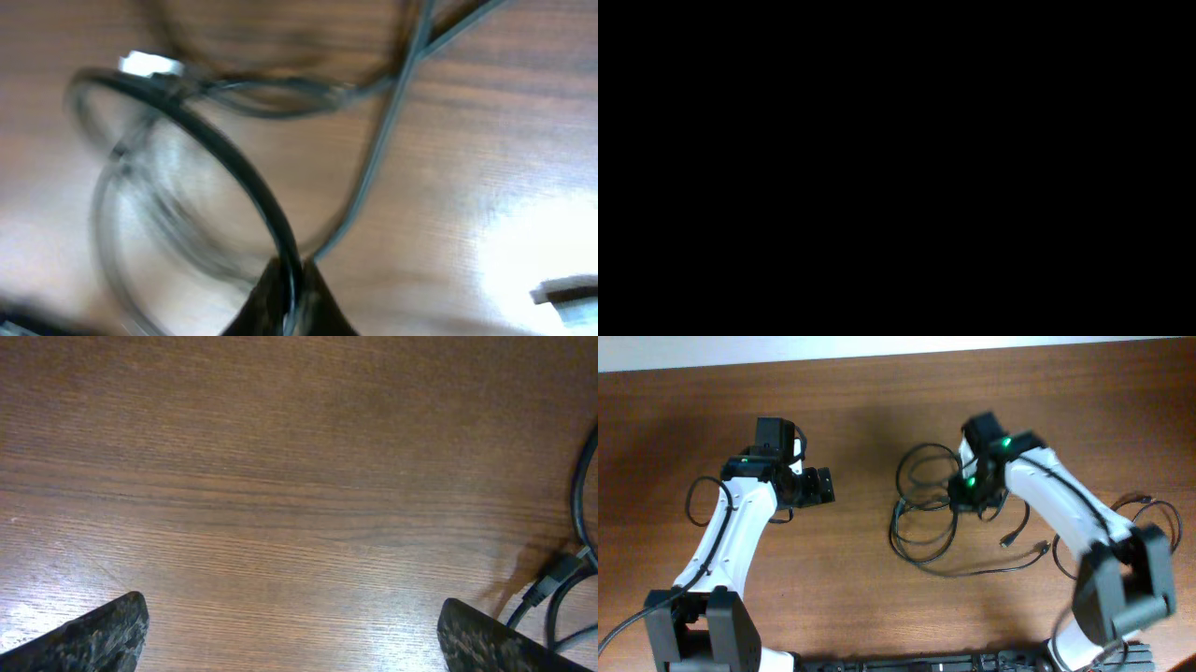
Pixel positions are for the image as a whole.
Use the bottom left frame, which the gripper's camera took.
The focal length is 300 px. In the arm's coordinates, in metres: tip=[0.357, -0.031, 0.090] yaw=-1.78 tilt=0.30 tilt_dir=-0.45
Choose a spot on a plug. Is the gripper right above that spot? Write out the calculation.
Plug: at (560, 580)
Spot straight below the gripper: (286, 532)
Error right in the image ≈ 0.192 m
Error up in the image ≈ -0.036 m
Image right, in the arm's axes = (cos(yaw), sin(yaw)) = (cos(-1.78), sin(-1.78)) = (-0.208, -0.978)
Image up, in the arm's axes = (-sin(yaw), cos(yaw)) = (0.978, -0.208)
Move = error right · image right + error up · image up = 0.192 · (-0.208, -0.978) + (-0.036) · (0.978, -0.208) = (-0.075, -0.180) m
Target = tip + move = (0.357, -0.031) + (-0.075, -0.180) = (0.282, -0.211) m
Distance to move = √((-0.075)² + (-0.180)²) = 0.195 m
Lined up (within 0.02 m)? 0.195 ≥ 0.02, so no
